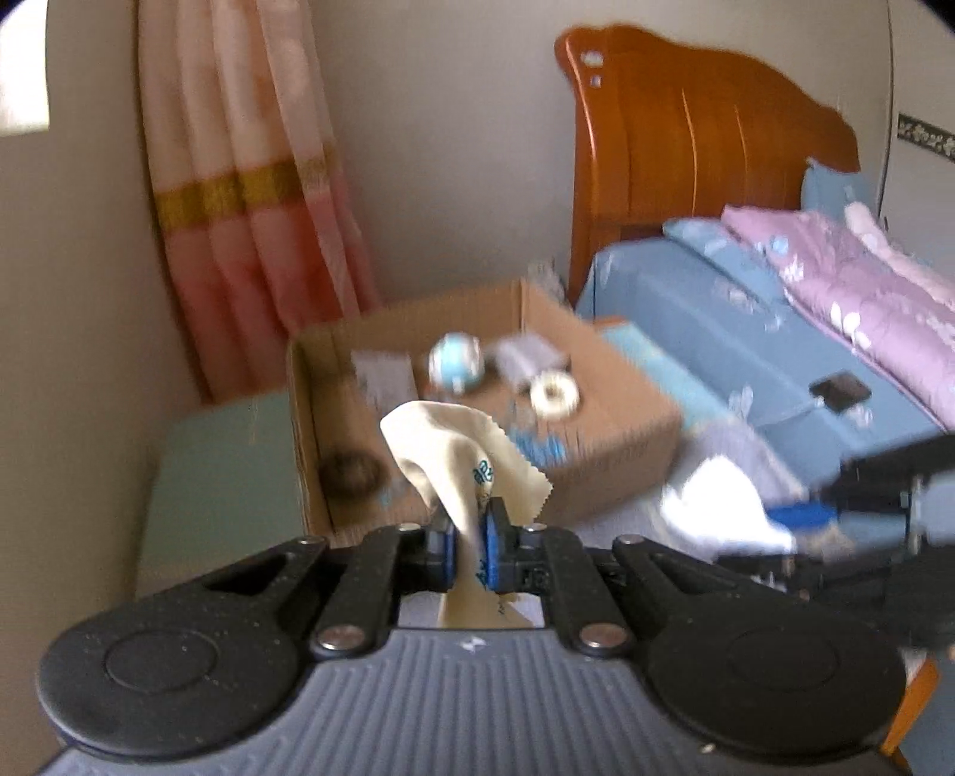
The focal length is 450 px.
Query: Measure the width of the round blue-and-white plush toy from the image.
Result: About 0.050 m, judging by the image.
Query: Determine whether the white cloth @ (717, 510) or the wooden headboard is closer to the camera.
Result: The closer one is the white cloth.
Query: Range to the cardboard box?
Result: Estimated at 0.266 m.
